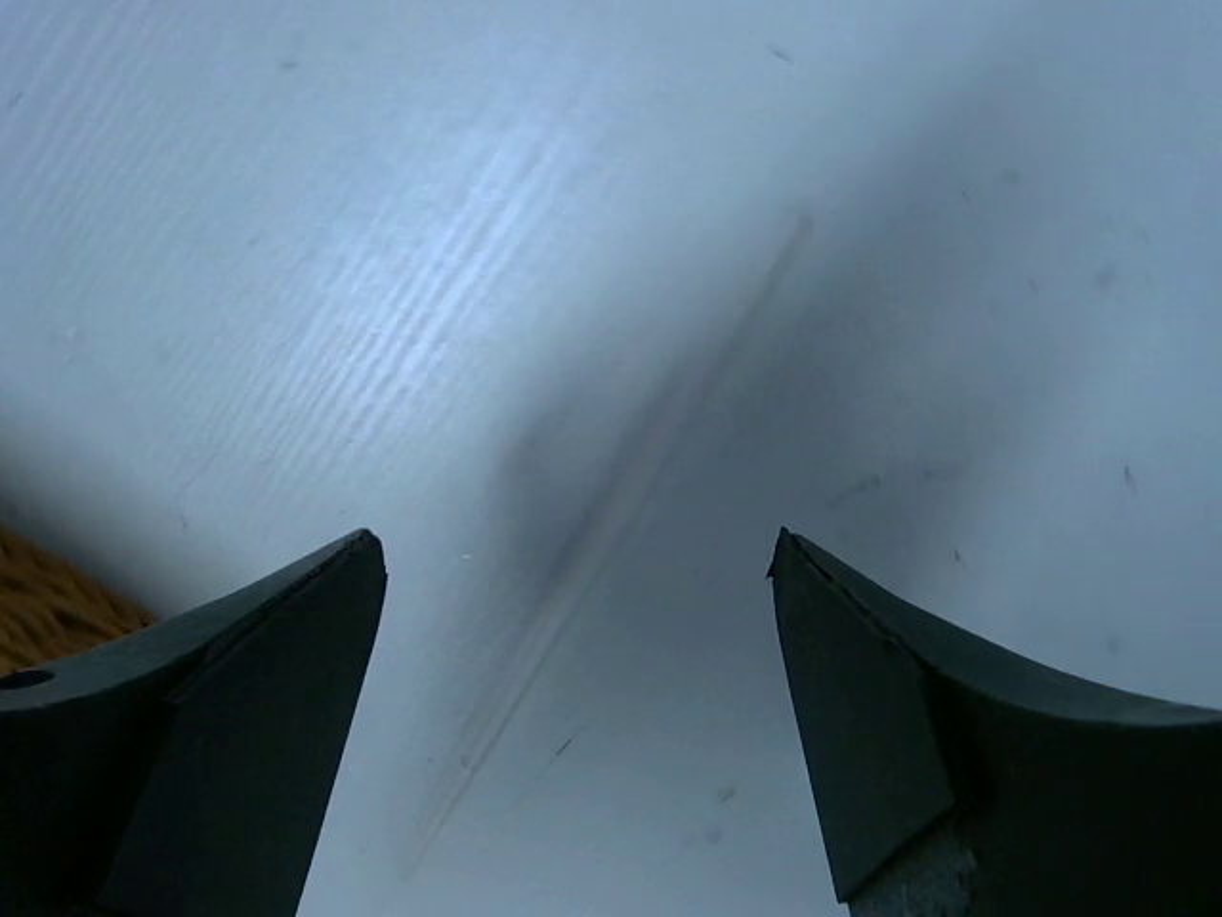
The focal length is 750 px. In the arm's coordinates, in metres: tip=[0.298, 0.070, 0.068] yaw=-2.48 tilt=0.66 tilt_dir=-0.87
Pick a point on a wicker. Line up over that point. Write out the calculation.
Wicker: pixel (58, 612)
Spot straight below the gripper: (596, 481)
Offset right in the image ≈ -0.139 m
Offset up in the image ≈ -0.031 m
Image right, in the arm's axes = (cos(yaw), sin(yaw)) = (cos(-2.48), sin(-2.48)) = (-0.789, -0.614)
Image up, in the arm's axes = (-sin(yaw), cos(yaw)) = (0.614, -0.789)
Move = offset right × image right + offset up × image up = -0.139 × (-0.789, -0.614) + (-0.031) × (0.614, -0.789) = (0.091, 0.110) m
Target = tip + move = (0.298, 0.070) + (0.091, 0.110) = (0.389, 0.180) m
Distance to move = √(0.091² + 0.110²) = 0.143 m
Lined up before the move (within 0.02 m)? 0.143 ≥ 0.02, so no
